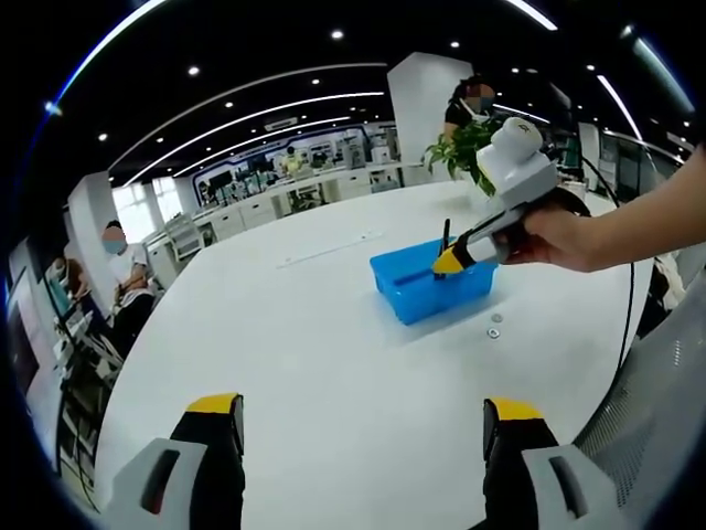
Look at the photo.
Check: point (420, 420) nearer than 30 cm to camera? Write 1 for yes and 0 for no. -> 1
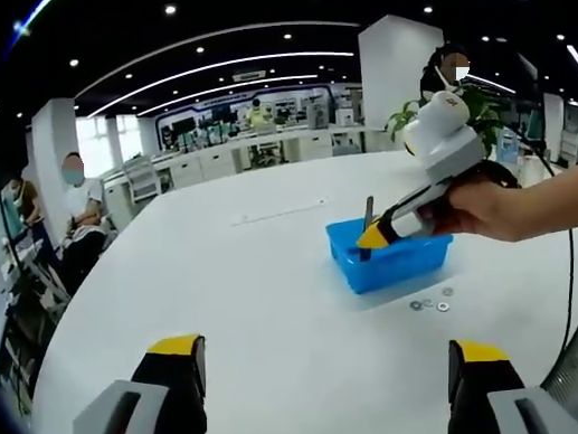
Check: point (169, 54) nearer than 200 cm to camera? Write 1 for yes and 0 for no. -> 0
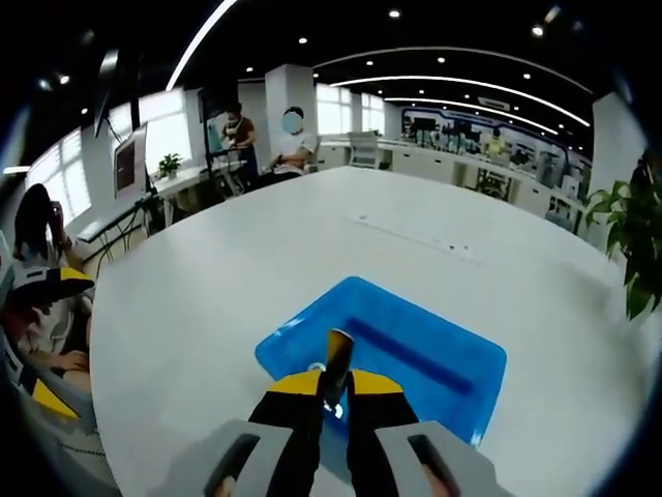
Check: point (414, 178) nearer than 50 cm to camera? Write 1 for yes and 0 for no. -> 0
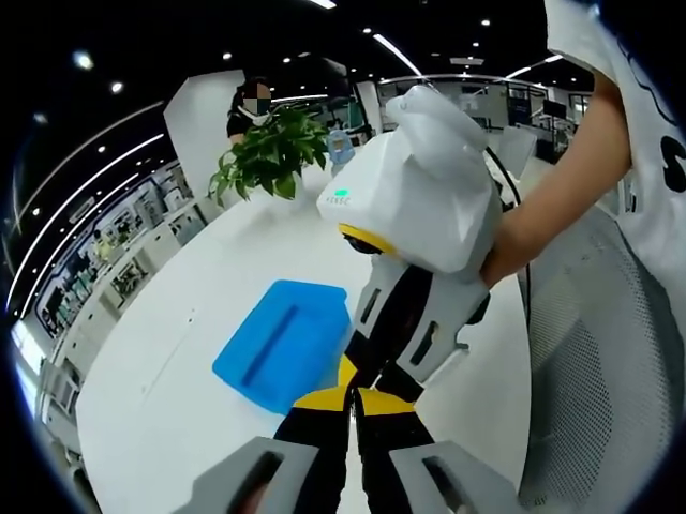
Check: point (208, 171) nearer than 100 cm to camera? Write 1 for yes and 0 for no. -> 0
